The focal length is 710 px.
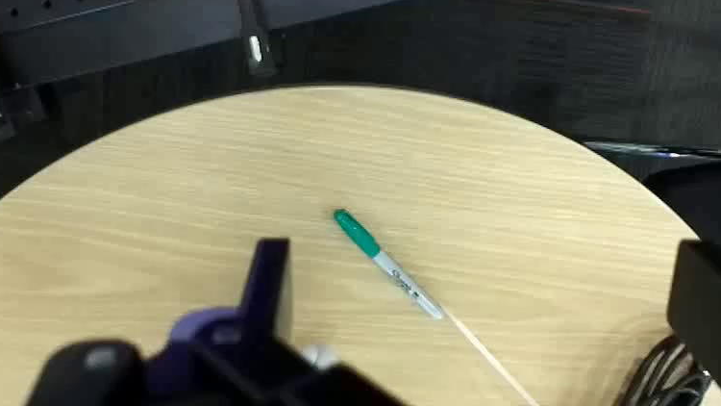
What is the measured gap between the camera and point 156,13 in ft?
1.810

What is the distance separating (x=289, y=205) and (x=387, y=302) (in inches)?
4.98

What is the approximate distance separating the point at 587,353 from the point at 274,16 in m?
0.422

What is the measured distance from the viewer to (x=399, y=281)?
62.9cm

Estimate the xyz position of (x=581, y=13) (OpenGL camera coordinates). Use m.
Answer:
(0.436, 0.374, -1.395)

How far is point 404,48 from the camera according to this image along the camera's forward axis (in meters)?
1.381

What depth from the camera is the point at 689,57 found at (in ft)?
4.737

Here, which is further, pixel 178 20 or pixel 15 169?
pixel 15 169

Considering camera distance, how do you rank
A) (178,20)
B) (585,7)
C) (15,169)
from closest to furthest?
(178,20), (15,169), (585,7)

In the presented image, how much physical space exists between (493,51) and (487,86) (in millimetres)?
69

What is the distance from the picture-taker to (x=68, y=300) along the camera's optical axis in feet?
1.984

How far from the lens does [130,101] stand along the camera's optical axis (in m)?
1.299

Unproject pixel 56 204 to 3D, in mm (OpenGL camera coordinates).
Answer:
(-253, -1, -582)

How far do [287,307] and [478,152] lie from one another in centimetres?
48.3

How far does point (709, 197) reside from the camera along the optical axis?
2.982ft

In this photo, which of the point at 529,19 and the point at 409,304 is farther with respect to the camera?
the point at 529,19

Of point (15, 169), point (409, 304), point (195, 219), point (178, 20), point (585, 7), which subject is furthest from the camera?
point (585, 7)

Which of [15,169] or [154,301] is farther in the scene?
[15,169]

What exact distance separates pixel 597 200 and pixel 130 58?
0.418m

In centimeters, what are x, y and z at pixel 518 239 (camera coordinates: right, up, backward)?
(14.2, -3.2, -63.6)

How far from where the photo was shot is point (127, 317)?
24.18 inches

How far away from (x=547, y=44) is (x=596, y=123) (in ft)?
0.652

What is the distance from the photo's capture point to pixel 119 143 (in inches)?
22.57
